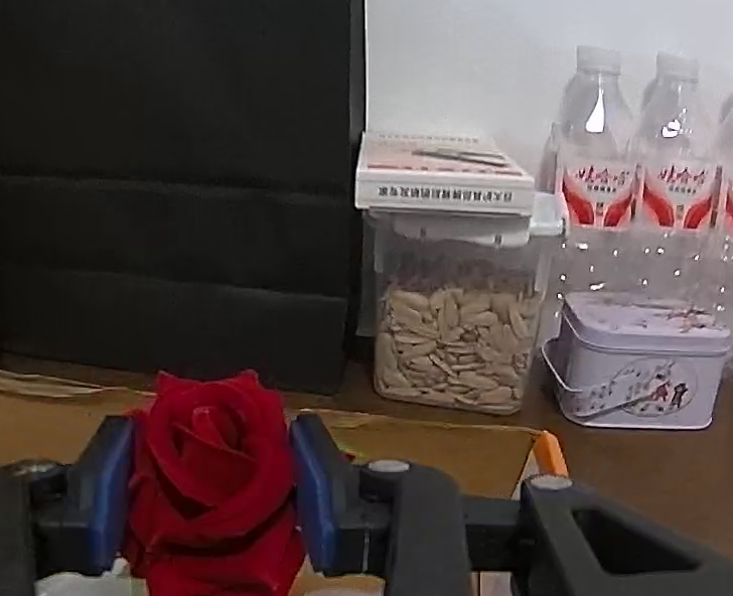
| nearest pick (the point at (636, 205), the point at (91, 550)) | the point at (91, 550) |
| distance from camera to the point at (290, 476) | 0.12m |
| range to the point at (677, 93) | 0.49m |
